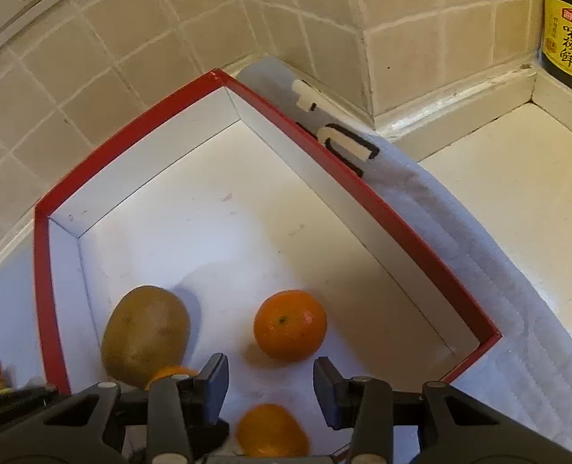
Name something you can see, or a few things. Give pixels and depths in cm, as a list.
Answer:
- red-rimmed white box (133, 150): 29.2 cm
- loose mandarin (290, 325): 17.4 cm
- brown kiwi (145, 335): 18.2 cm

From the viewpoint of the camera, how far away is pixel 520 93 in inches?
11.01

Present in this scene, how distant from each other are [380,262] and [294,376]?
90 millimetres

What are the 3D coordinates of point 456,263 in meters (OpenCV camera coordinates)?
(0.108, 0.017, 0.197)

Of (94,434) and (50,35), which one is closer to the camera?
(94,434)

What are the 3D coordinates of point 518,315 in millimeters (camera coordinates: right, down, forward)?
(139, 44, 163)

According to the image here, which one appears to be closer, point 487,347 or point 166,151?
point 487,347

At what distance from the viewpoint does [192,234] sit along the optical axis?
0.27 m

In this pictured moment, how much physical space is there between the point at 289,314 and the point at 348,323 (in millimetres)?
45

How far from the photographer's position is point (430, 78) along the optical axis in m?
0.23

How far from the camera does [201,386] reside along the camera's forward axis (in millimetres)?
96

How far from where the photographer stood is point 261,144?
30.8cm

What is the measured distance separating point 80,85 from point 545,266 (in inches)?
17.52

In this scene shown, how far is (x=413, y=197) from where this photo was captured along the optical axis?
22.6 centimetres

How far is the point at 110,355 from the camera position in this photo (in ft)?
0.60

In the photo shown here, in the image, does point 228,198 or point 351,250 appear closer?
point 351,250

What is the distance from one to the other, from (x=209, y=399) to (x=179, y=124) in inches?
10.65

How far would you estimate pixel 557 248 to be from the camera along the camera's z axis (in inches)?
8.17
